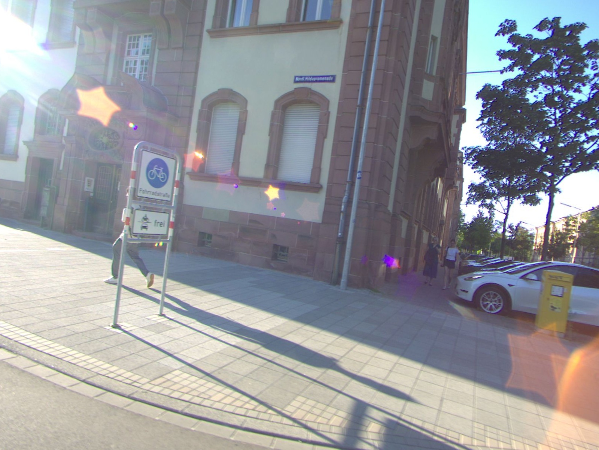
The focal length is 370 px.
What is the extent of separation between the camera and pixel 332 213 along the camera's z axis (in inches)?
375

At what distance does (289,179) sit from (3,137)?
13583 millimetres

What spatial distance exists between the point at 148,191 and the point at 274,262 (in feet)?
19.2

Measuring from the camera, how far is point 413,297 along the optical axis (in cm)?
938

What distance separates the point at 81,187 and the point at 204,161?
15.0 feet

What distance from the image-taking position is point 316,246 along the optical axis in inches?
389

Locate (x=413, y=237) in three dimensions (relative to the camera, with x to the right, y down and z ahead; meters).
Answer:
(4.86, 0.50, 15.47)

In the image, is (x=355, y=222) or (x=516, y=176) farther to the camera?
(x=516, y=176)

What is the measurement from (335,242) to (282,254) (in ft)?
5.89

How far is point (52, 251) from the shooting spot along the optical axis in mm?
9089

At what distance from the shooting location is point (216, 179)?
37.3 ft

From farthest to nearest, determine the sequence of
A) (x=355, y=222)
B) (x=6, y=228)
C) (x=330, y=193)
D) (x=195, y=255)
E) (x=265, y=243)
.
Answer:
(x=6, y=228) → (x=195, y=255) → (x=265, y=243) → (x=330, y=193) → (x=355, y=222)

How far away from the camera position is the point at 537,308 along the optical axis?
28.9ft

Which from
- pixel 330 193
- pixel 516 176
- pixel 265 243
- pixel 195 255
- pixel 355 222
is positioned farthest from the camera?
pixel 516 176

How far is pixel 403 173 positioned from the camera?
12.1 meters

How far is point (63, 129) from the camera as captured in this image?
47.2ft

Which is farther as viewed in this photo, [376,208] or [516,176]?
[516,176]

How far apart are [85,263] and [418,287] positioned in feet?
31.3

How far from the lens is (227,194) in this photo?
11.2 metres

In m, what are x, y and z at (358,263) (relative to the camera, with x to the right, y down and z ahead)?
(1.47, 0.93, 9.14)

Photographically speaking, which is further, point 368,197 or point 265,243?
point 265,243

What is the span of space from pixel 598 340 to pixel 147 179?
9738 mm

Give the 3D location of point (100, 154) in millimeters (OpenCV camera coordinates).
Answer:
(-6375, -2182, 12240)
